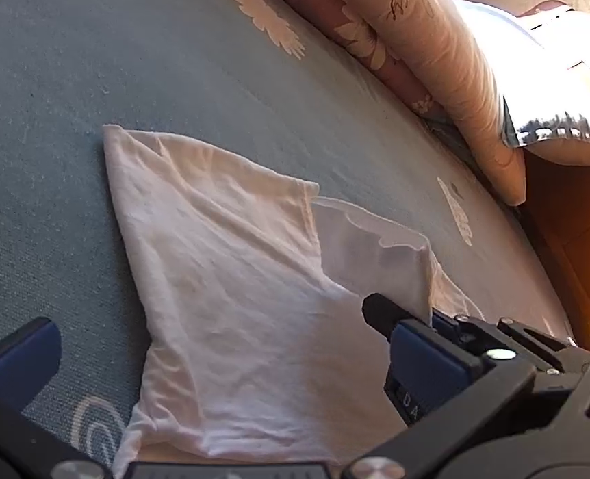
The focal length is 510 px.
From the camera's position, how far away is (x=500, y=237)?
918 millimetres

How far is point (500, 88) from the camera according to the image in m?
1.049

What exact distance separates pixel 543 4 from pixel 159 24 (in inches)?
67.52

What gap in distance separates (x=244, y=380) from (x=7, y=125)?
0.165m

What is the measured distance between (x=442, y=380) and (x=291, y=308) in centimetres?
18.3

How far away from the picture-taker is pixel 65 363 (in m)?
0.169

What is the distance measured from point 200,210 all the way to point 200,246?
2.9 centimetres

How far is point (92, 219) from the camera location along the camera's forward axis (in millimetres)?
218

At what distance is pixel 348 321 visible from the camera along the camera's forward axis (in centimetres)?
33.9

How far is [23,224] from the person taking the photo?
186 millimetres

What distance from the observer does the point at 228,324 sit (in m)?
0.248

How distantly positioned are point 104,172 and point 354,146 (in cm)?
37.0

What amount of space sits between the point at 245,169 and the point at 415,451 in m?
0.288

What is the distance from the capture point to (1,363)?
99mm

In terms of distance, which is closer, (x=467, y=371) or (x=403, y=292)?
(x=467, y=371)

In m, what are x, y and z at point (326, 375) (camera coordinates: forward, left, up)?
(0.289, -0.019, -0.078)

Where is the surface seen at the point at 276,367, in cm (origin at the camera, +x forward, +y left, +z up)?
(25.9, 0.8, -6.6)

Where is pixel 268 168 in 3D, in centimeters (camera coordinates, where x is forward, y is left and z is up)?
(38.2, 2.0, 5.3)

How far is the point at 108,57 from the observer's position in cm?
30.2

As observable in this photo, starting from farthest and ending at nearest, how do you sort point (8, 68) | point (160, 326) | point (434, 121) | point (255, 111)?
1. point (434, 121)
2. point (255, 111)
3. point (8, 68)
4. point (160, 326)

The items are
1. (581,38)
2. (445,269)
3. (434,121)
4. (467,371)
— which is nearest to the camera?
(467,371)

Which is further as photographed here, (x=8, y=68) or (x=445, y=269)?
(x=445, y=269)

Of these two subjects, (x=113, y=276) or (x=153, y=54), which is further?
(x=153, y=54)
